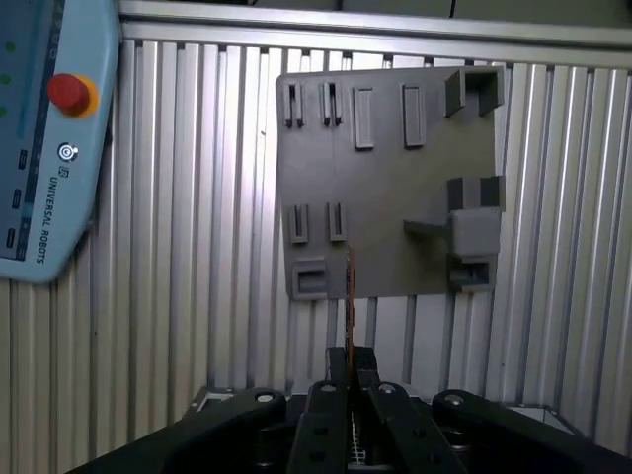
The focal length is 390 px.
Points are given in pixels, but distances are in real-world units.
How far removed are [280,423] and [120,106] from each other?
0.361 meters

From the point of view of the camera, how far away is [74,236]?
0.347 metres

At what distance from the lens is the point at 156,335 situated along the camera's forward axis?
38.6 centimetres

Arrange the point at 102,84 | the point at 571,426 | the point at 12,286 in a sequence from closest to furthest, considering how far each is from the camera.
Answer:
the point at 102,84 → the point at 571,426 → the point at 12,286

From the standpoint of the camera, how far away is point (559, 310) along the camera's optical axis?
0.388 m

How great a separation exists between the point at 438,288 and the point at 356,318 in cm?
8.5

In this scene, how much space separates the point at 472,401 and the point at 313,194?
28.0cm

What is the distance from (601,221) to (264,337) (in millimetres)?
353

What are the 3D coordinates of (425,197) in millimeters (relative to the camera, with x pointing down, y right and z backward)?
(-42, 103, -371)

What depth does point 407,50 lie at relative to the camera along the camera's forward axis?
0.368 meters

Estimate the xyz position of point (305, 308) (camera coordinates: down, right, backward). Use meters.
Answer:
(0.067, -0.011, -0.386)

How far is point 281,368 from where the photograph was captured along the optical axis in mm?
391

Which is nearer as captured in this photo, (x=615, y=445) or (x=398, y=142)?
(x=398, y=142)

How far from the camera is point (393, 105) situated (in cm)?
36.3

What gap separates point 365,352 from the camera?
0.151 meters

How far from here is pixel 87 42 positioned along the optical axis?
1.091 feet

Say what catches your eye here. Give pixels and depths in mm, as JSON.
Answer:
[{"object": "pendant", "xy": [40, 148], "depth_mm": 342}]
